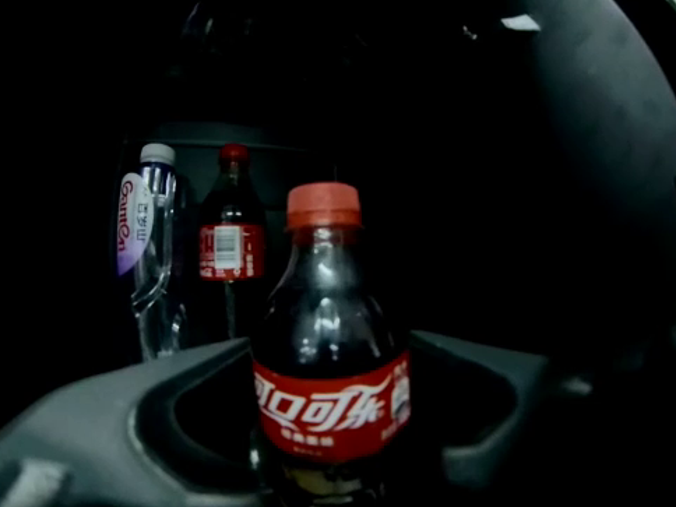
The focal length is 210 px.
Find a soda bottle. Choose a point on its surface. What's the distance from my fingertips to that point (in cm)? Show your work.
Where the fingertips would meet: at (336, 329), depth ≈ 11.0 cm
Soda bottle: at (232, 214), depth ≈ 19.9 cm
Ahead = object depth − fingertip depth = 19.9 − 11.0 = 8.9 cm
Right of the fingertips ≈ -9.7 cm
Down from the fingertips ≈ -7.1 cm
Total distance = √(ahead² + right² + down²) = √(8.9² + (-9.7)² + (-7.1)²) = 15.0 cm
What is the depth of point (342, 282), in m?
0.104
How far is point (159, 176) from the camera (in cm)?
16.4
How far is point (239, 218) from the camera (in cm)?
20.0
